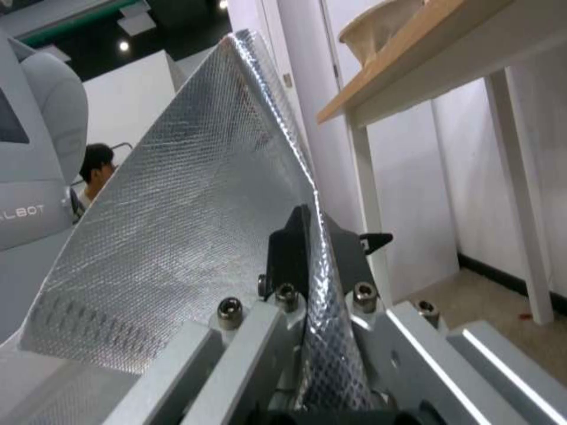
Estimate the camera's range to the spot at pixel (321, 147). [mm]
1272 millimeters

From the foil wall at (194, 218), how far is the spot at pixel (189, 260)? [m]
0.020 meters

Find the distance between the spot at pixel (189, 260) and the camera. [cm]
16.9 centimeters

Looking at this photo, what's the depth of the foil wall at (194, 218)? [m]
0.164 meters

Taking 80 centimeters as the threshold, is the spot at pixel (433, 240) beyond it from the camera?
yep

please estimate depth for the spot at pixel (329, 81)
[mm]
1229 millimeters

